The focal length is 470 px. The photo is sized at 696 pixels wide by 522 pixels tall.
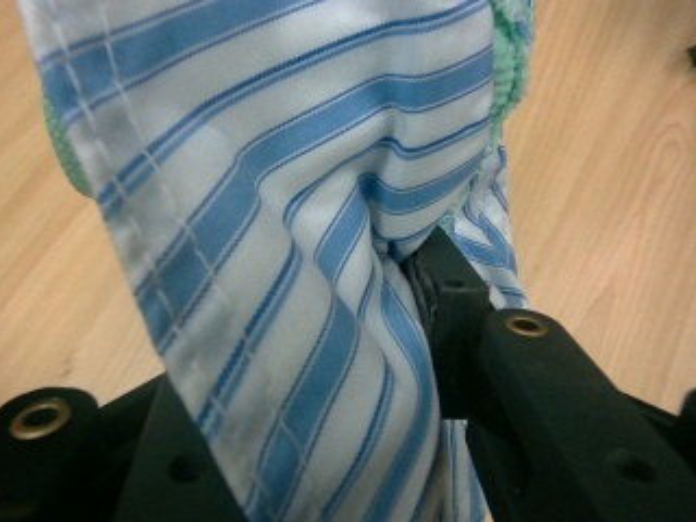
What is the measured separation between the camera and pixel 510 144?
293 millimetres

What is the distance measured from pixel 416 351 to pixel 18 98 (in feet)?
1.137

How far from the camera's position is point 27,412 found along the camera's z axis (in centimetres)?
5.8

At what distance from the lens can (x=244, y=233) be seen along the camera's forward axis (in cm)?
5.9

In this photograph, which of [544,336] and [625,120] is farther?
[625,120]

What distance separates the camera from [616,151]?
0.292 m

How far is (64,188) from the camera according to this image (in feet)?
0.917

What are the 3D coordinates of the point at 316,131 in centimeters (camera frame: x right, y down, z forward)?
(-0.5, -1.9, 6.9)

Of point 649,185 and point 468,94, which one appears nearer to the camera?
point 468,94

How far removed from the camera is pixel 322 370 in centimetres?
6.4

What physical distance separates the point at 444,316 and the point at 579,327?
204 mm

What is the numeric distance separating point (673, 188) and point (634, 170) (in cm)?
2.3

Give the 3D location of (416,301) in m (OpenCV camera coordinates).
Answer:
(0.012, 0.007, 0.087)

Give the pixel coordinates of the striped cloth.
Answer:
[288, 218]

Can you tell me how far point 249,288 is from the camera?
0.058 metres

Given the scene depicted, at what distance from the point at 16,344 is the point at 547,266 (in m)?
0.296

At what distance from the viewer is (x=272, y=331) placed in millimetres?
60

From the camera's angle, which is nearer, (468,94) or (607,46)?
(468,94)
